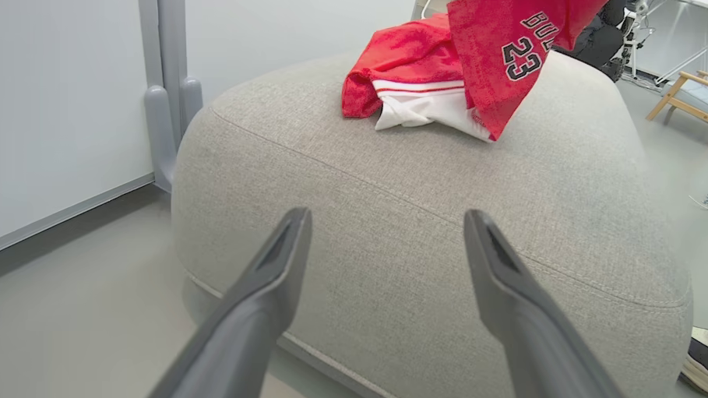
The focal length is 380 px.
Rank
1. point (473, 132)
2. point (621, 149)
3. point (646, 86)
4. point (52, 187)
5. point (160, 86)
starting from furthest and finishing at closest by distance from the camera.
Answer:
point (646, 86) → point (160, 86) → point (52, 187) → point (621, 149) → point (473, 132)

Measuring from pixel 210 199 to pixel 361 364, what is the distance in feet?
0.770

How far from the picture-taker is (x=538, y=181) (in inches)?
13.77

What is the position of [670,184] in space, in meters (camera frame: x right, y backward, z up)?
(1.465, -1.634, 0.066)

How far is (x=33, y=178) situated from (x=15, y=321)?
19.2cm

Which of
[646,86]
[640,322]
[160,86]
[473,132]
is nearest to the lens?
[640,322]

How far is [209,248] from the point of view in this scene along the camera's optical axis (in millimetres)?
436

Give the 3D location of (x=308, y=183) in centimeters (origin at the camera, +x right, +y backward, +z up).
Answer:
(-4.1, -35.7, 1.5)

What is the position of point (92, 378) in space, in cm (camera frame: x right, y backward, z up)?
(-32.1, -47.0, -22.1)

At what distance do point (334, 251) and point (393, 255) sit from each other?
0.057 meters

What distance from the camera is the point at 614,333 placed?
0.928 feet

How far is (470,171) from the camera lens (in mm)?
349

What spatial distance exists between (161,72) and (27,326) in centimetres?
41.5

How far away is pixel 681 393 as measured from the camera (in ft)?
1.980

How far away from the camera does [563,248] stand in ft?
0.995

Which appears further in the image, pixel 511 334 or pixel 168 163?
pixel 168 163

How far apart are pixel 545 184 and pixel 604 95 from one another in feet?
1.510

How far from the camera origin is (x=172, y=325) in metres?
0.549

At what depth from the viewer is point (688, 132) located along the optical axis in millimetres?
2521

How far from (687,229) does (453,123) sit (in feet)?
4.945

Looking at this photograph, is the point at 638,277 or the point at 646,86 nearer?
the point at 638,277

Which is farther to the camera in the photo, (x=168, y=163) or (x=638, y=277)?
(x=168, y=163)

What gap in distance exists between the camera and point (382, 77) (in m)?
0.370
